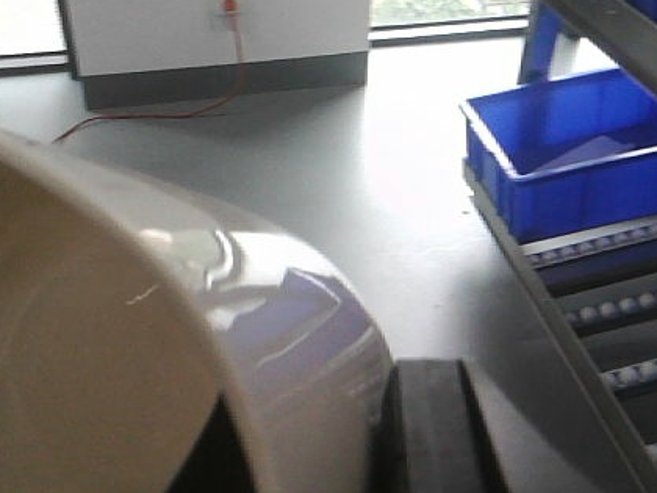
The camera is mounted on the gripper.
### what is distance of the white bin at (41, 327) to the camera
approx. 0.17 metres

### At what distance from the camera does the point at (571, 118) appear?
approx. 1.88 metres

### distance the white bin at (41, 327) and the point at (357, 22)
approx. 2.52 metres

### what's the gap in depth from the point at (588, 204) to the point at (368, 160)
approx. 0.50 metres

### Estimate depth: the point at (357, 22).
approx. 2.57 metres

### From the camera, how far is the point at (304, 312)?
approx. 0.10 metres

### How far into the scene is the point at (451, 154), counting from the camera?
approx. 2.17 metres

